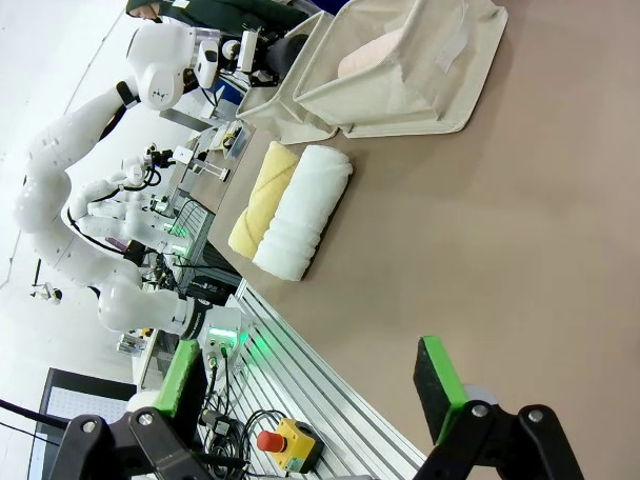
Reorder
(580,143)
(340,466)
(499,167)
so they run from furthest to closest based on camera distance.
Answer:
(340,466), (499,167), (580,143)

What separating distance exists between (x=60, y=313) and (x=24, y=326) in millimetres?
573

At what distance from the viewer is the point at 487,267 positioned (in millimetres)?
329

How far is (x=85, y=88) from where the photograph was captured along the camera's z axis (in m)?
4.251

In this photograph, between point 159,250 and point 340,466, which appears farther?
point 159,250

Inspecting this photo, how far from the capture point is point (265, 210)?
702 millimetres

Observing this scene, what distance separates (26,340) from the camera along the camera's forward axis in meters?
3.400

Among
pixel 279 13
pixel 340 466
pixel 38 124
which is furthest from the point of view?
pixel 38 124

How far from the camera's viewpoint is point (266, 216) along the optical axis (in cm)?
70.3

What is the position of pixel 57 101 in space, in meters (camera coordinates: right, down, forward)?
(-3.551, -1.907, 4.061)

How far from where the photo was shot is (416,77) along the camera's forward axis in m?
0.376

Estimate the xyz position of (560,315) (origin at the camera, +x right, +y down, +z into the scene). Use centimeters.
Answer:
(18.8, 5.8, 25.3)

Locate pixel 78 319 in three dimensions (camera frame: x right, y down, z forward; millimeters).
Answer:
(-3096, 1000, 4129)

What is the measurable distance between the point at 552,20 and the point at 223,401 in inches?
43.58

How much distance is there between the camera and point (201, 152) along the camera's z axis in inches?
117.09

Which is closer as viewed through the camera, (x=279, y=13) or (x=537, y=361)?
(x=537, y=361)

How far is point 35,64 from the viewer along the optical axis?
371.3 centimetres

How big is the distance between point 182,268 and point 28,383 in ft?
9.310

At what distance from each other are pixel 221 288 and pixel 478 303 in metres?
1.960

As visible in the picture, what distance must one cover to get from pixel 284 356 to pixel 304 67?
0.598 metres

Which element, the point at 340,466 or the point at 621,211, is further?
the point at 340,466

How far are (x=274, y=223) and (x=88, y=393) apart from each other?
1.027 meters

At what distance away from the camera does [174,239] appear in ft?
6.963
